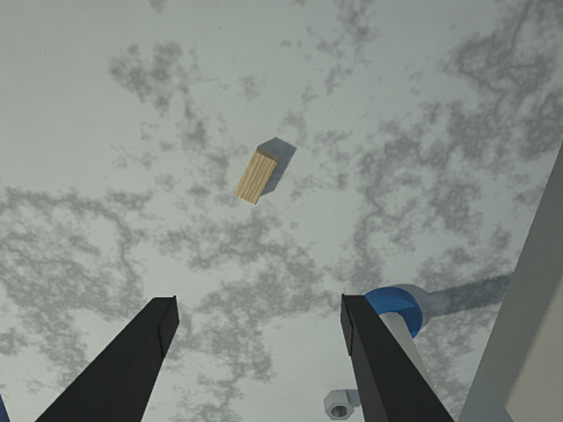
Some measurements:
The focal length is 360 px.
Q1. What depth would a depth sensor at the camera report for the block at (257, 175)?
A1. 0.388 m

Q2. Compare the depth of pixel (528, 419) and the nut at (340, 410); which is closer to the camera?
A2. The nut at (340, 410)

Q3. Relative to the camera, is pixel (320, 331) nearer than pixel (494, 23)? Return a boolean.
A3. False

Q4. I'm wondering how far pixel (320, 331) is from the nut at (340, 410).
A4. 0.149 m

Q5. From where the camera stands, is pixel (67, 32) or pixel (6, 351) closer?
A5. Pixel (67, 32)

Q6. If I'm looking through this camera, how far away is pixel (310, 228)?
A6. 0.438 m

